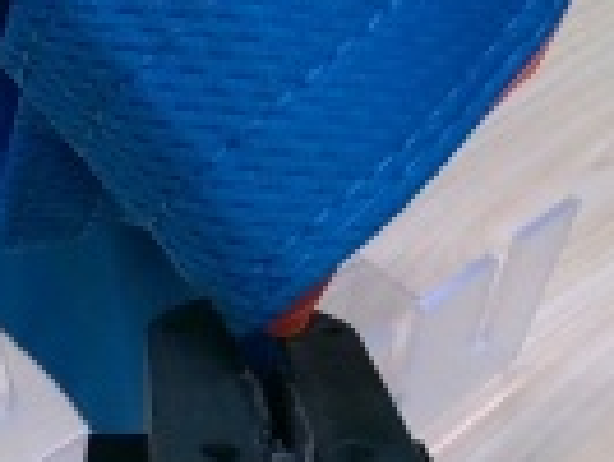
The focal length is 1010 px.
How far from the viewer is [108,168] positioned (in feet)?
0.301

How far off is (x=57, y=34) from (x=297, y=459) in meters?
0.042

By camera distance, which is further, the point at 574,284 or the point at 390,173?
the point at 574,284

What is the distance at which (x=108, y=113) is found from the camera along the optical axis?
0.087 meters

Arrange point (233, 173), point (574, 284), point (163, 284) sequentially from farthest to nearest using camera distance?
1. point (574, 284)
2. point (163, 284)
3. point (233, 173)

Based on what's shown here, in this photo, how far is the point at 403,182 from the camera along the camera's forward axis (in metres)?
0.094

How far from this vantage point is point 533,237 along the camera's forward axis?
0.273 metres

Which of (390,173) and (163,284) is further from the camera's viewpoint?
(163,284)

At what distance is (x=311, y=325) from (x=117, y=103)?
0.041 meters

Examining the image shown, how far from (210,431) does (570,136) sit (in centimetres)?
36.3

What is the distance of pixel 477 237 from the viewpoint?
1.218 feet

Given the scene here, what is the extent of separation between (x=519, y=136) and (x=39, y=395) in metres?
0.237

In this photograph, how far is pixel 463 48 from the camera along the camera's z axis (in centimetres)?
9.6

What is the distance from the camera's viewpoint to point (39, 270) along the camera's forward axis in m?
0.158

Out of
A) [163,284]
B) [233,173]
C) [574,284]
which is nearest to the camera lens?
[233,173]

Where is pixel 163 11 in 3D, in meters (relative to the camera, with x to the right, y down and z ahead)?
(-0.012, -0.018, 0.084)

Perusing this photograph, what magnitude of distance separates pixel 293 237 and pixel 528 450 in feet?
0.750

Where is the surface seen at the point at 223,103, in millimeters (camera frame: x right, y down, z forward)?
(-7, -11, 87)

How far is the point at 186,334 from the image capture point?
0.356 feet

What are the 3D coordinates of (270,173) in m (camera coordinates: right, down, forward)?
(-0.004, -0.005, 0.089)

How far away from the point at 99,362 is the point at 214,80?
0.087m

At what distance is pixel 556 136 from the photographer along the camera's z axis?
1.396ft
